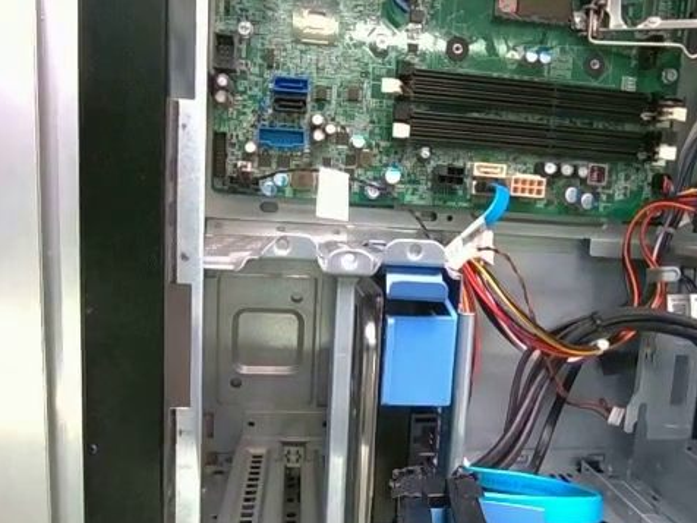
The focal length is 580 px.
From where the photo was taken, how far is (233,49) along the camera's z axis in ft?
0.93

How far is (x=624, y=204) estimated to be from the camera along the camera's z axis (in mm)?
312

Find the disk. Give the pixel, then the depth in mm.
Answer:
[419, 355], 165 mm

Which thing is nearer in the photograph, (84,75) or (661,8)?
(84,75)

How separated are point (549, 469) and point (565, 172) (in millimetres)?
176

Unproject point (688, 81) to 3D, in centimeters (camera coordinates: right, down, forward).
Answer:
(19.4, -10.3, 31.9)

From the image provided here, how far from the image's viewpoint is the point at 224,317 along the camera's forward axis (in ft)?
1.04

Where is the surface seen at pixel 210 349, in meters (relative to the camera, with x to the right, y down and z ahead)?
(-0.074, 0.048, 0.317)

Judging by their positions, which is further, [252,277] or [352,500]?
[252,277]

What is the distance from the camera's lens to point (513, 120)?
29.8 centimetres

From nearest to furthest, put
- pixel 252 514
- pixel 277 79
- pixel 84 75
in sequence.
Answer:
pixel 84 75 → pixel 252 514 → pixel 277 79

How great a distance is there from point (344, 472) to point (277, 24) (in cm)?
21.7

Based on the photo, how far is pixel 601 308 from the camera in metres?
0.33

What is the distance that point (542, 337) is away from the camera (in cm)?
25.9

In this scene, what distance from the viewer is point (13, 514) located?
1.047ft

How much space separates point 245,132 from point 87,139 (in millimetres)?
160

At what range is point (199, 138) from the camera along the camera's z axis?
0.14m

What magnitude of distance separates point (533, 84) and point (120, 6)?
0.727 feet
